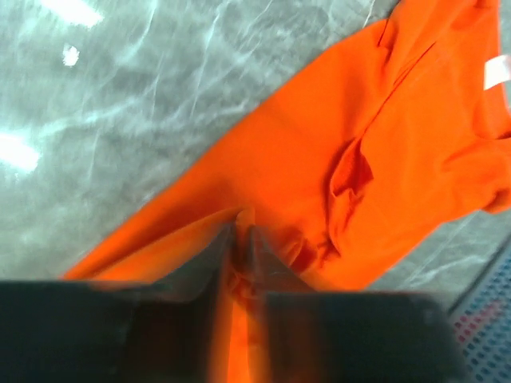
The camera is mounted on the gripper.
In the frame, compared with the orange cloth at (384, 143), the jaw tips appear lower.
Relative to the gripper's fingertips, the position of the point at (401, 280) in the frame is lower.
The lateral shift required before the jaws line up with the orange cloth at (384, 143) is 0.104 meters right.
